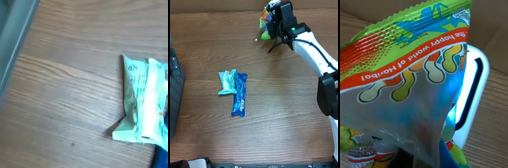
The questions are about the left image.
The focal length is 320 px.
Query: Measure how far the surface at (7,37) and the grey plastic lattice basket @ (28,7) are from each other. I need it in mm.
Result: 22 millimetres
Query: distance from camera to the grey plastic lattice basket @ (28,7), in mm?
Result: 192 millimetres
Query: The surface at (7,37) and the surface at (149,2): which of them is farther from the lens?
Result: the surface at (149,2)
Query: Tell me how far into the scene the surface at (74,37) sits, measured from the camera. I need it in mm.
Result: 482 millimetres
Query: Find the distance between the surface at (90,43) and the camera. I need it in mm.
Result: 484 millimetres
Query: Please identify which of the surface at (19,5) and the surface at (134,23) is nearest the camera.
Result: the surface at (19,5)
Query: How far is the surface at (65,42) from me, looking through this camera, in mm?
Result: 479 millimetres
